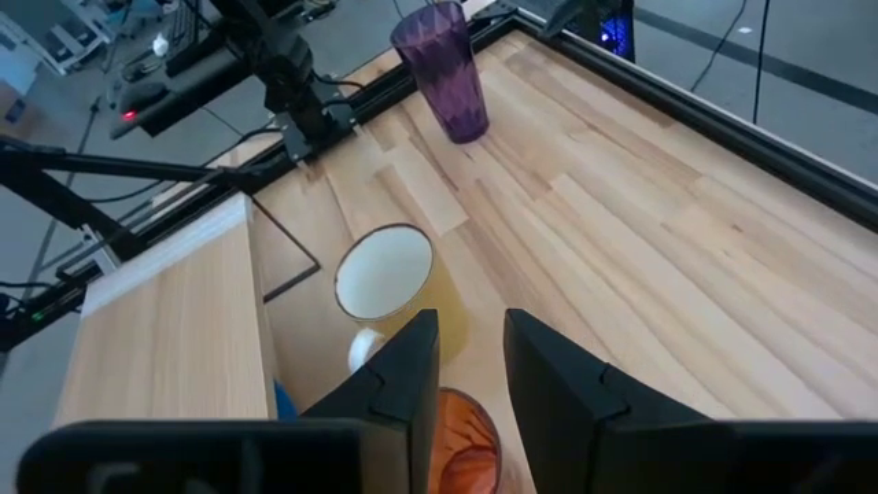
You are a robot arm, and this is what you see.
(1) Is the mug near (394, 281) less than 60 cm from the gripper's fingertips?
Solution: yep
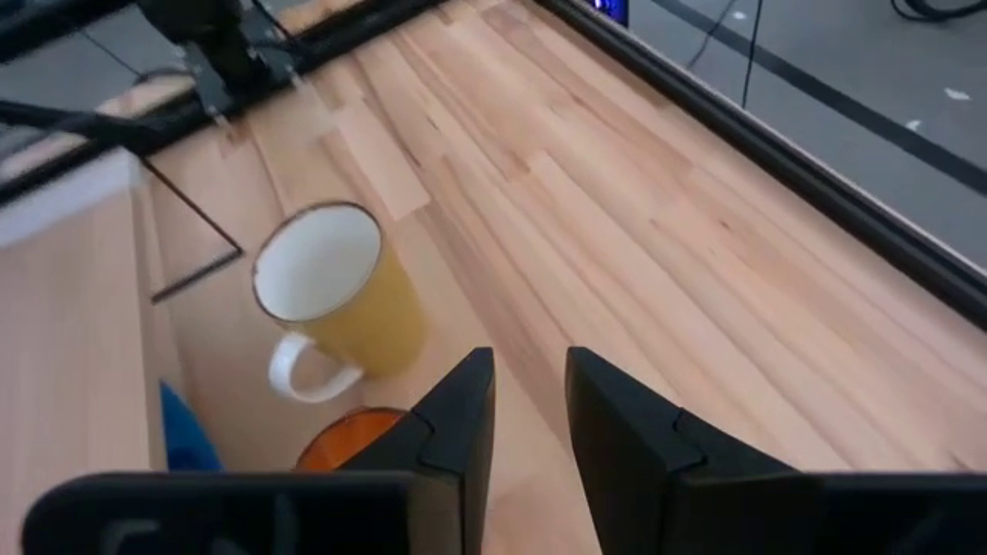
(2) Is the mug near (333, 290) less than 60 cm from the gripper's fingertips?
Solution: yep
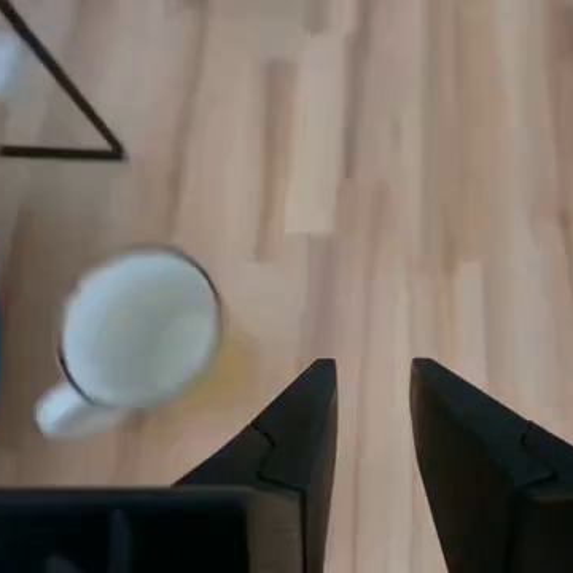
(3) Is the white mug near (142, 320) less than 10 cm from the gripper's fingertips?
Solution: nope
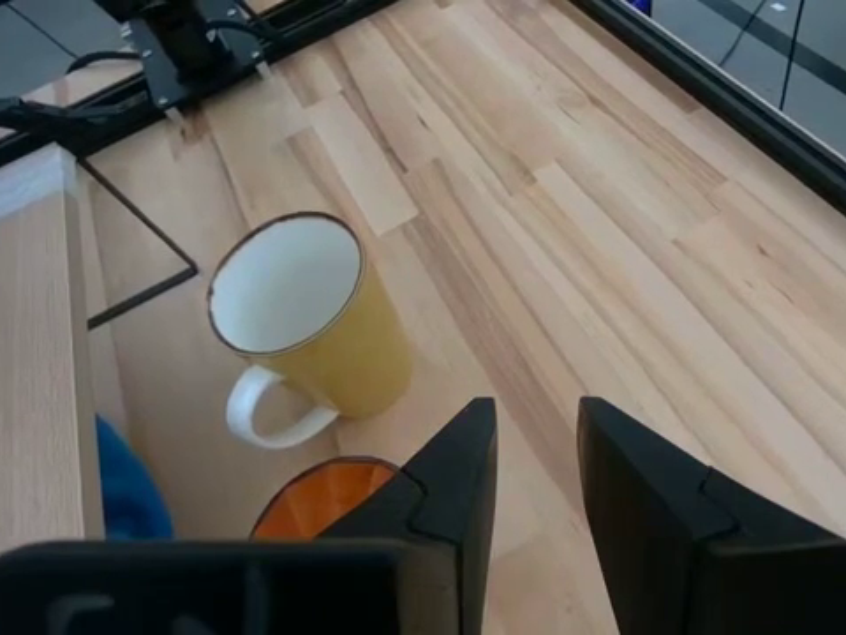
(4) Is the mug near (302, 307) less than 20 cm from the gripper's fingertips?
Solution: nope
